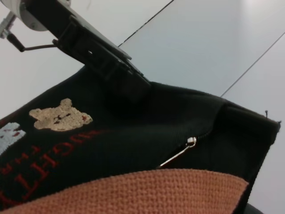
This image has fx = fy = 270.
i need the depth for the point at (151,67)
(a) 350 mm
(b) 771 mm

(b)

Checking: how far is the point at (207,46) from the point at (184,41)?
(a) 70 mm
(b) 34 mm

(a)

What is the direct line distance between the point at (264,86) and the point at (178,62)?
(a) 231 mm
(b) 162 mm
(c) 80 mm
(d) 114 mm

(a)

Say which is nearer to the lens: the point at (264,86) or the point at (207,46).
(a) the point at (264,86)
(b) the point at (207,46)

(a)

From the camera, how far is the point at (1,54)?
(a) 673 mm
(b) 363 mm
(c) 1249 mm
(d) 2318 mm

(a)

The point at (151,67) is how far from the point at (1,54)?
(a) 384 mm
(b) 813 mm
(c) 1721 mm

(a)

